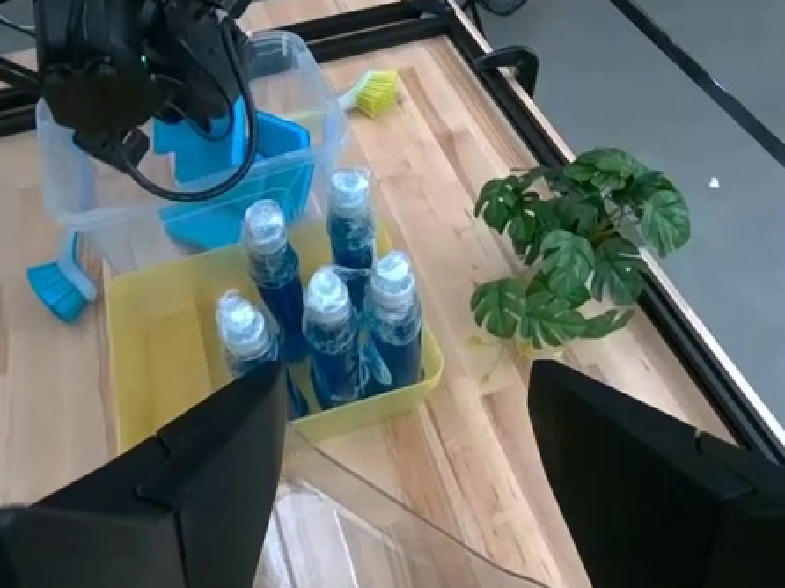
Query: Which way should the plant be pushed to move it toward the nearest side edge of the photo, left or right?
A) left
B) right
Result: B) right
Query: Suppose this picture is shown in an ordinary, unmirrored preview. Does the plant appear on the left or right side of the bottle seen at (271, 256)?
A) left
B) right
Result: B) right
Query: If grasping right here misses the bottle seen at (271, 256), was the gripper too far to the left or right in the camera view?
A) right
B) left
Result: A) right
